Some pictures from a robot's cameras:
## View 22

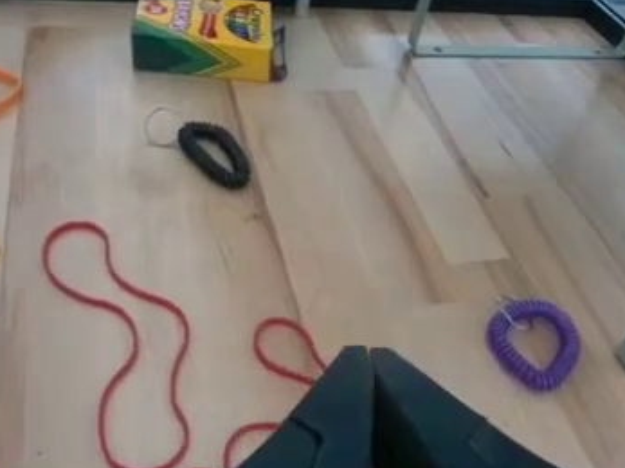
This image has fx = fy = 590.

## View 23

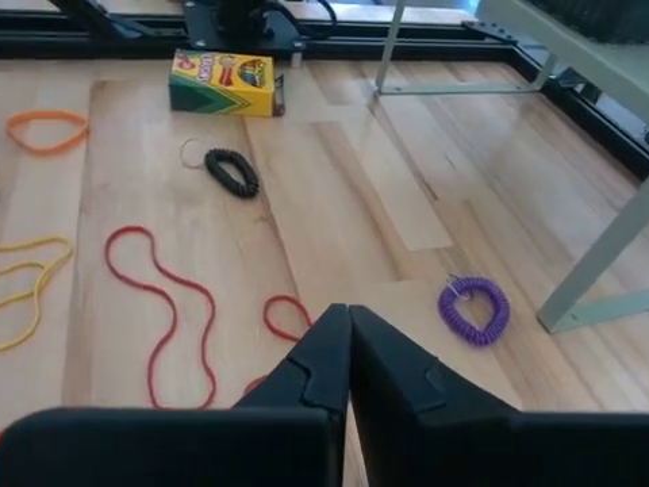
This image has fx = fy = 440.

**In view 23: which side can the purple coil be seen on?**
Right

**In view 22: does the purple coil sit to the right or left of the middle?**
Right

